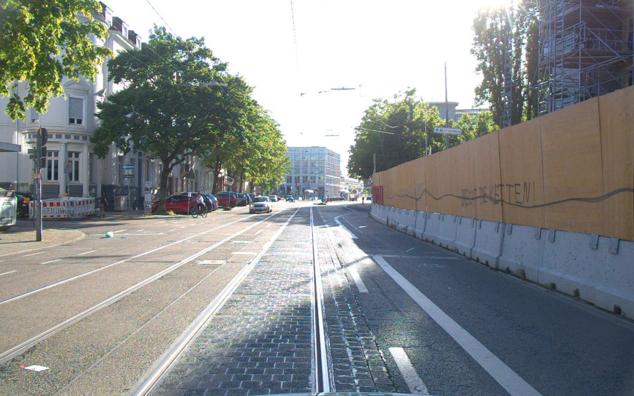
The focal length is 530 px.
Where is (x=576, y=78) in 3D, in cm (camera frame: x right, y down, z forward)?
(1416, -620, 2975)

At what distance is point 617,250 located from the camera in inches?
303

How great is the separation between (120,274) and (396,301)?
209 inches

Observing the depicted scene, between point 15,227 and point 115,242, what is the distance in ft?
25.0

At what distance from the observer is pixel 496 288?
29.9 ft

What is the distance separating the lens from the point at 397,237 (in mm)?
20282

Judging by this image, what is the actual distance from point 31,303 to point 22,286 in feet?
5.42

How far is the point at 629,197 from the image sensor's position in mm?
7413

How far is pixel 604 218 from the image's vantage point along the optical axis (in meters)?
8.11

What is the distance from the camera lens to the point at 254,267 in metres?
11.0

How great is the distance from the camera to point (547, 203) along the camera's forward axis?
32.7 feet

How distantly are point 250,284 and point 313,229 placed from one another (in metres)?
14.9

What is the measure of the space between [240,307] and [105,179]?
1430 inches

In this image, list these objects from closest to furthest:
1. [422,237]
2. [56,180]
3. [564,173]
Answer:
1. [564,173]
2. [422,237]
3. [56,180]

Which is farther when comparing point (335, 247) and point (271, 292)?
point (335, 247)

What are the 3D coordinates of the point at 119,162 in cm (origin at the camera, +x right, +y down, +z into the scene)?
(-1596, -245, 4195)

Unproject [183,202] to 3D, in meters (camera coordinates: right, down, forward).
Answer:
(-10.36, 0.58, 39.96)

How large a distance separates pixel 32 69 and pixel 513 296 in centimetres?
1416

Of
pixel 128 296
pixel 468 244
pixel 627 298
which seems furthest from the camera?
pixel 468 244

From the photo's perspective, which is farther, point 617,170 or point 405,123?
point 405,123

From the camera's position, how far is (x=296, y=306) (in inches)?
285

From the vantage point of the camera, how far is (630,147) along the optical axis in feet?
24.0

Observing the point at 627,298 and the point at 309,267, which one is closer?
the point at 627,298
